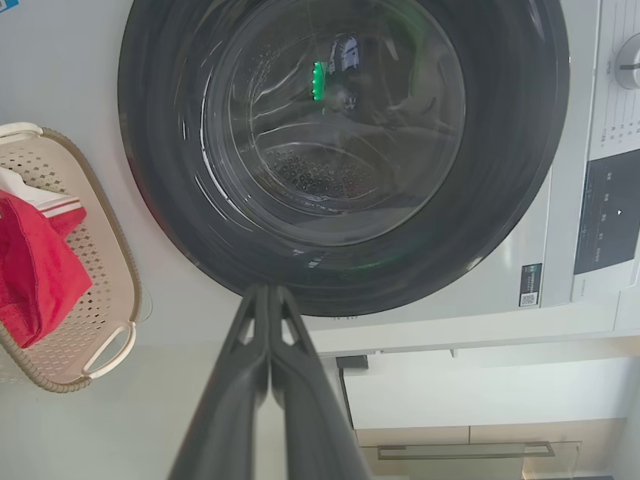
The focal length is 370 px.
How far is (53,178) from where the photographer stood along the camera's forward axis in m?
0.414

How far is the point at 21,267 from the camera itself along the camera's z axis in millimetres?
336

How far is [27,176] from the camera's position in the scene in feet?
1.284

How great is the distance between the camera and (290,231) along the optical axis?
1.563 feet

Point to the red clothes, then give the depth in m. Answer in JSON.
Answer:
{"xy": [21, 268], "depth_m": 0.336}
